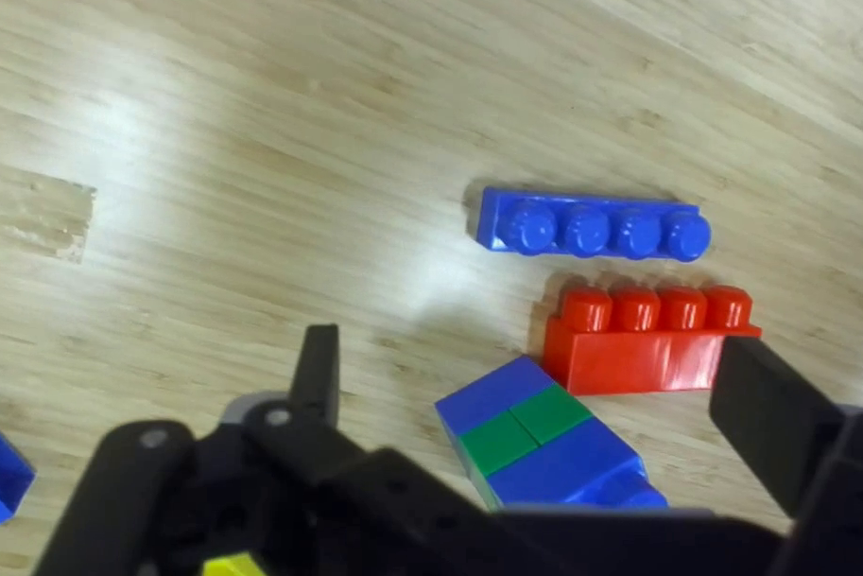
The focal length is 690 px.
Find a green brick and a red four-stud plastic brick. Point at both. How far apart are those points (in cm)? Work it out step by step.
Green brick: pixel (552, 410), depth: about 36.0 cm
Red four-stud plastic brick: pixel (631, 337), depth: about 39.7 cm
Gap in the image plane: about 6.4 cm
Depth gap = 39.7 - 36.0 = 3.7 cm
Total distance = sqrt(gap in the image plane^2 + depth gap^2) = sqrt(6.4^2 + 3.7^2) = 7.4 cm
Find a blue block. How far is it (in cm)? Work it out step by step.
Location: (535, 223)
Edge pixels: (479, 218), (710, 237)
Size in the image = sqrt((710 - 479)^2 + (237 - 218)^2) = 232 px
True size: about 12.8 cm
Depth = focal length * true size / size in the image = 690 * 12.8 / 232 = 38.1 cm
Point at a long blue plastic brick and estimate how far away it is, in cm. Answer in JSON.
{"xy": [585, 469], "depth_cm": 31.6}
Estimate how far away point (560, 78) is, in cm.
37.0
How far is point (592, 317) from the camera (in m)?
0.390
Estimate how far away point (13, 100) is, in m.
0.304
